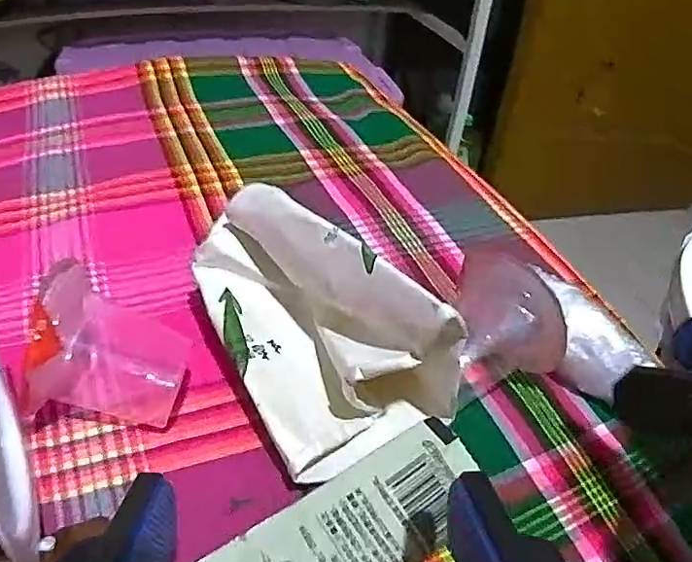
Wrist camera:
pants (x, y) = pants not visible
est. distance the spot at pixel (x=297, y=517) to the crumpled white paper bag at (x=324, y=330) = 6.0 cm
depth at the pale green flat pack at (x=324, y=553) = 12.4 cm
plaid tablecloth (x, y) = (x=90, y=193)
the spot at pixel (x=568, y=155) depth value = 119.3 cm
